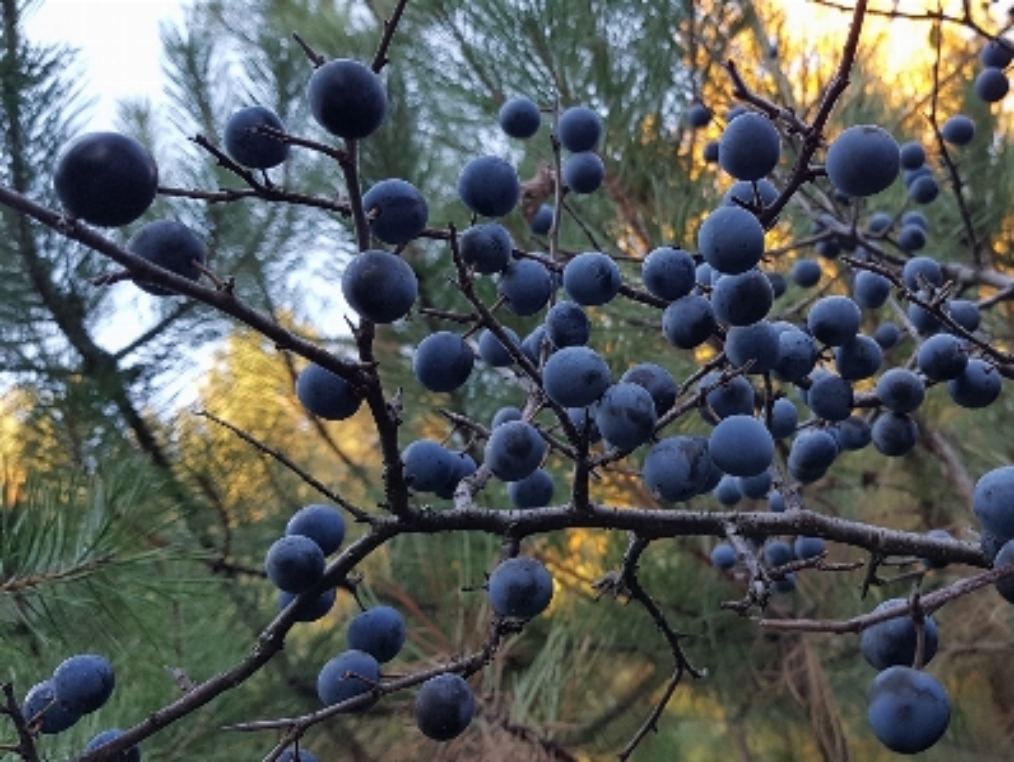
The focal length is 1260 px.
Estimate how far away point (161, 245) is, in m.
0.18
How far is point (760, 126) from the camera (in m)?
0.21
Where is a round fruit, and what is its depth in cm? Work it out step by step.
Pixel: (105, 179)
Opposite edges: (54, 174), (156, 182)
Size in pixels = sqrt((156 - 54)^2 + (182 - 174)^2) = 102 px
Actual size: about 1.3 cm
Distance from the camera = focal length * actual size / size in pixels = 1260 * 1.3 / 102 = 16.1 cm
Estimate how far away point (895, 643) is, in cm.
20.3
